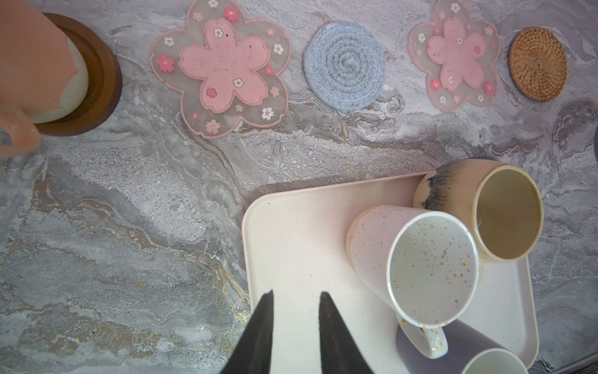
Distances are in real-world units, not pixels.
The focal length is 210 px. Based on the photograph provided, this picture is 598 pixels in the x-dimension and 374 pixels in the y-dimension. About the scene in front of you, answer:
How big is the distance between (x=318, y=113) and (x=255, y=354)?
0.787ft

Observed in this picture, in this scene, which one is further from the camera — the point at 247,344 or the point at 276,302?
the point at 276,302

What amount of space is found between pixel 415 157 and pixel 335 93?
0.135 meters

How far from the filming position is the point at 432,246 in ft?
0.724

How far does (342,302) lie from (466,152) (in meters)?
0.262

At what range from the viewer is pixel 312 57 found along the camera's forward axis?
0.255 m

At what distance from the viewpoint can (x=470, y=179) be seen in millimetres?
196

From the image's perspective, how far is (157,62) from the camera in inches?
8.92

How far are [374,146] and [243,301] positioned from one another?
0.236m

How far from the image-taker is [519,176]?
20.1cm

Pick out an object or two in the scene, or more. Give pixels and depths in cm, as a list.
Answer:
- dark brown coaster (107, 80): 20.9 cm

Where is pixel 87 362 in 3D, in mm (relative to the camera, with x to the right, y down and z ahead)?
(-208, 166, 208)

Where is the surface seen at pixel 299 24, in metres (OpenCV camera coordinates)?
(0.004, -0.185, 0.260)

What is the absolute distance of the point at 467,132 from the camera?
0.301 meters

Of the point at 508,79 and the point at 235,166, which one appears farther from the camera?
the point at 508,79

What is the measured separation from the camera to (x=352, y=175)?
266mm

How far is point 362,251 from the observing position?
0.201m

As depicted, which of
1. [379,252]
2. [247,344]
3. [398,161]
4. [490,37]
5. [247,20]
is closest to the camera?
[247,344]
